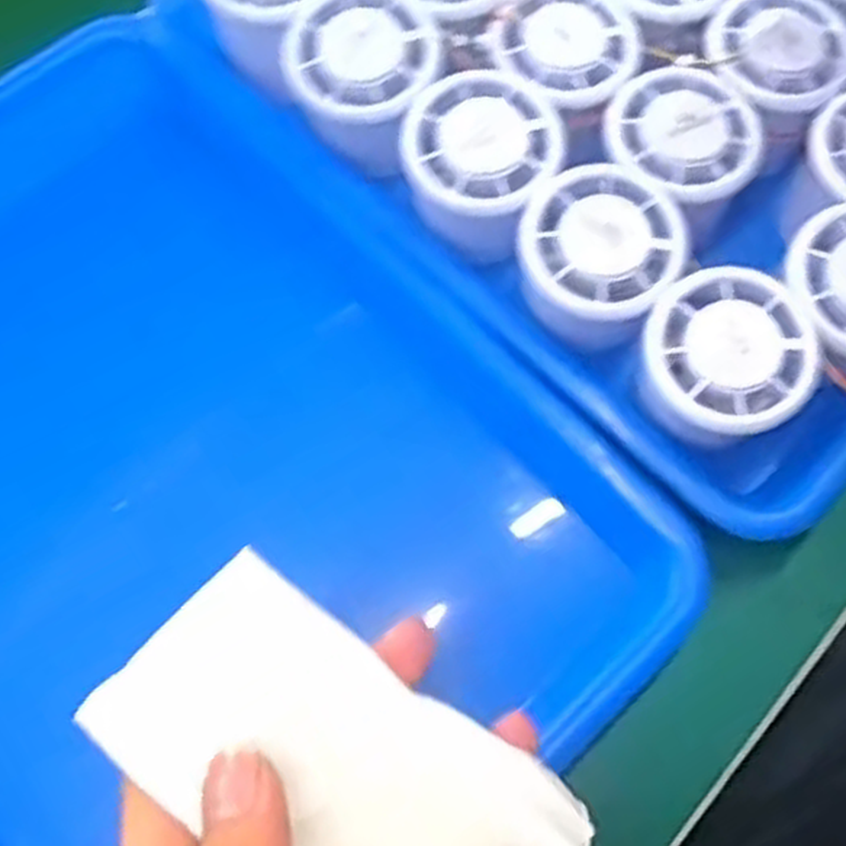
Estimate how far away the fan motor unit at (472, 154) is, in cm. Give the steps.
Endpoints: (482, 69), (482, 263)
Real span ≈ 7.2 cm
Apparent span = 263 − 69 = 194 px
Focal length ≈ 990 px
Distance = focal length × real span ÷ apparent span = 990 × 7.2 ÷ 194 = 36.7 cm
